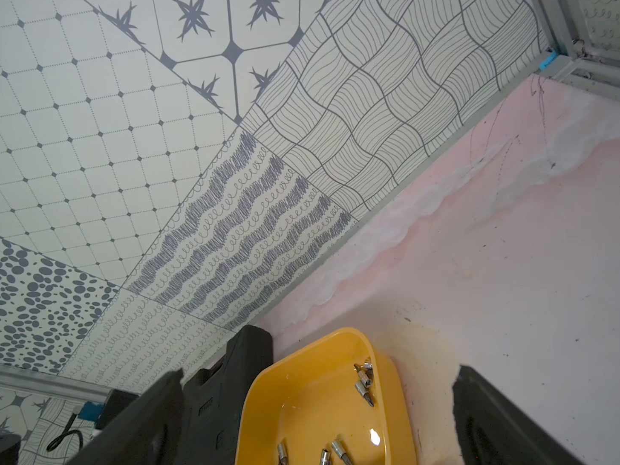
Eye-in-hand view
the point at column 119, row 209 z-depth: 48.4 centimeters
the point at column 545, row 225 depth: 29.1 centimeters
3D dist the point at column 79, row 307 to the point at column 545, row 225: 80.8 centimeters
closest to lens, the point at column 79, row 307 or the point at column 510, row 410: the point at column 510, row 410
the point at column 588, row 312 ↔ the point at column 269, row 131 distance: 40.9 centimeters
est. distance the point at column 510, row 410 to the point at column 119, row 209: 55.8 centimeters
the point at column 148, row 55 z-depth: 36.0 centimeters
